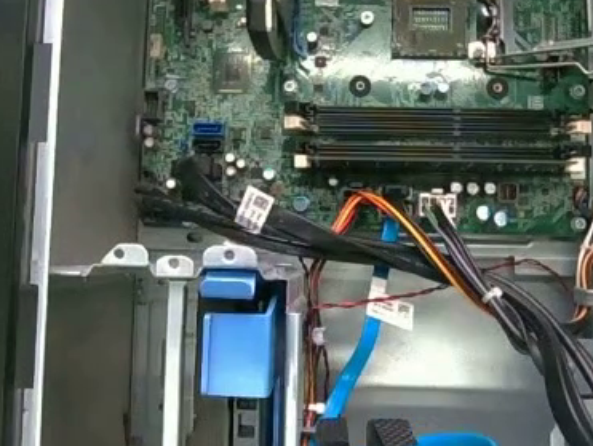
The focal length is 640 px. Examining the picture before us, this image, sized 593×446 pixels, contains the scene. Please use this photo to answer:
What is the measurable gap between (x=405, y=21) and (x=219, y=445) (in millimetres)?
244

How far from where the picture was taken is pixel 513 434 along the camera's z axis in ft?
1.14

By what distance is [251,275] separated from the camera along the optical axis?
0.20 metres

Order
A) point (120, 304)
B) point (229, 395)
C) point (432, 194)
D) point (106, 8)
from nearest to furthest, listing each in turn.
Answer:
point (229, 395)
point (106, 8)
point (432, 194)
point (120, 304)

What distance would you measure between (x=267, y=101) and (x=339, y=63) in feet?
0.15

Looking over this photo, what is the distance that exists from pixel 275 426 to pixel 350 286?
0.492 feet

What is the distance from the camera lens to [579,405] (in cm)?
23.6

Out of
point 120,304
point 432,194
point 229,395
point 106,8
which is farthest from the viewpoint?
point 120,304

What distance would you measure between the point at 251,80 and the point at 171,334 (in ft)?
0.60

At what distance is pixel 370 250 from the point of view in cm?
28.0

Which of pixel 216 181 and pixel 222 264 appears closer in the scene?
pixel 222 264

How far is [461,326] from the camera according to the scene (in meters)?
0.35

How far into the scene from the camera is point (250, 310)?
210 millimetres

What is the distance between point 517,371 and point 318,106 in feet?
0.60

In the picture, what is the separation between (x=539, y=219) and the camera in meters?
0.34

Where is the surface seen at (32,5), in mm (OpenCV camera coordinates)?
(-83, -68, 199)

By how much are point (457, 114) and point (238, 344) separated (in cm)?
19.3

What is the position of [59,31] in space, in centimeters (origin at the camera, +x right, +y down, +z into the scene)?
(-7.5, -6.1, 20.2)

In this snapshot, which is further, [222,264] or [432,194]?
[432,194]

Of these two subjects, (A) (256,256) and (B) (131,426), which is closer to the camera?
(A) (256,256)

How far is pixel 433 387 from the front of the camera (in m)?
0.35

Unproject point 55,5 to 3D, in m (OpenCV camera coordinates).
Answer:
(-0.077, -0.069, 0.202)

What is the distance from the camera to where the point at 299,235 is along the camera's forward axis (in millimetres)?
278
